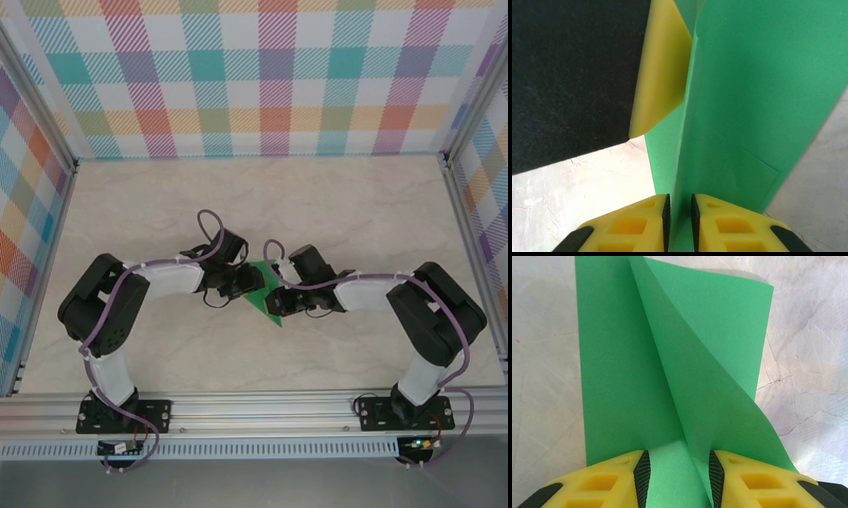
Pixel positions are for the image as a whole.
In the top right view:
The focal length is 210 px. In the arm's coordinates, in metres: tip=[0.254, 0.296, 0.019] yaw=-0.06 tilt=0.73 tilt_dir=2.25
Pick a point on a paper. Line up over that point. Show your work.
Paper: pixel (759, 95)
Going straight down, the gripper lands at: (688, 200)
Offset right in the image ≈ 0.034 m
Offset up in the image ≈ 0.047 m
Image right, in the arm's axes = (cos(yaw), sin(yaw)) = (cos(-0.06), sin(-0.06)) = (0.998, -0.060)
Image up, in the arm's axes = (-sin(yaw), cos(yaw)) = (0.060, 0.998)
Move = offset right · image right + offset up · image up = 0.034 · (0.998, -0.060) + 0.047 · (0.060, 0.998) = (0.037, 0.045) m
Goal = tip + move = (0.254, 0.296) + (0.037, 0.045) = (0.291, 0.341) m
Distance to move = √(0.037² + 0.045²) = 0.058 m
Lined up before the move (within 0.02 m)? 0.058 ≥ 0.02, so no
